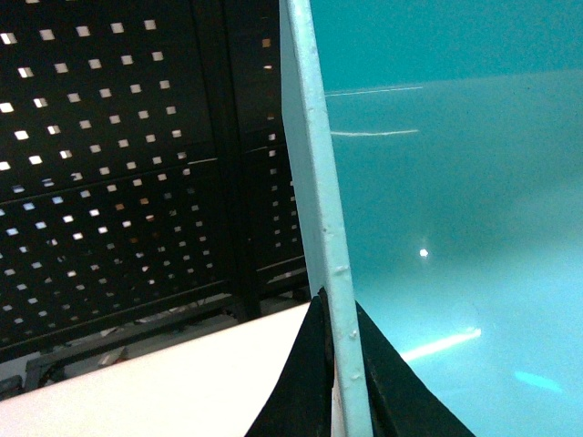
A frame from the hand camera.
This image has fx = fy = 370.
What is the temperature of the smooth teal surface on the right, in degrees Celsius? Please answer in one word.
Unknown
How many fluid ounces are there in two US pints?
There are 32 US fluid ounces in two US pints.
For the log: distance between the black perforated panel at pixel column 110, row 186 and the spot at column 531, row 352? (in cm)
58.9 cm
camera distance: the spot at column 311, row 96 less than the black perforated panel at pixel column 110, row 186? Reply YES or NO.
YES
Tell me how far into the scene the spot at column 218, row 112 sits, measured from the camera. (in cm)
56.3 cm
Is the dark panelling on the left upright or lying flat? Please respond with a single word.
Upright
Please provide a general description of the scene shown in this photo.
A smooth teal surface with bright reflections fills the right side of the view, and its pale edge runs from the top to the bottom near the centre. To the left stands dark panelling with rows of small holes, with a pale surface below it. Dark, pointed shapes that appear to belong to the gripper are visible at the bottom.
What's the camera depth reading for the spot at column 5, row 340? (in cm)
62.3 cm
